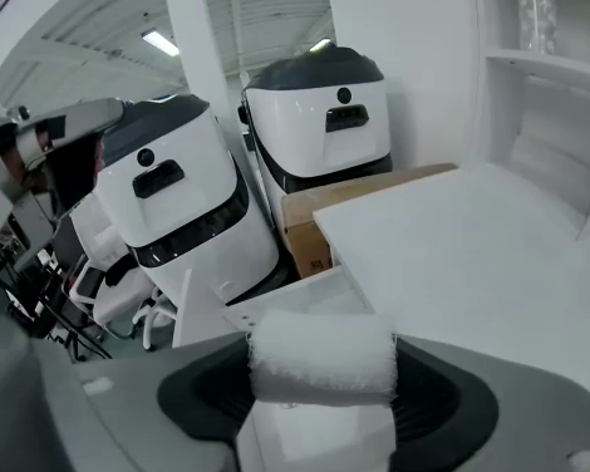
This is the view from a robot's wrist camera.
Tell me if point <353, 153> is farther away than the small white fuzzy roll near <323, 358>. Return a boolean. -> true
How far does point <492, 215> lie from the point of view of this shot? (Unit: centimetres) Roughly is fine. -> It's about 19 centimetres away.
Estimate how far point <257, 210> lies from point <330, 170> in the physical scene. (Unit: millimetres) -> 370 millimetres or so.
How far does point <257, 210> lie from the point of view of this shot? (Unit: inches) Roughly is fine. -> Somewhere near 33 inches.
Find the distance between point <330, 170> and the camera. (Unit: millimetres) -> Maybe 636 millimetres.
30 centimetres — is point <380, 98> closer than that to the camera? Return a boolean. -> false
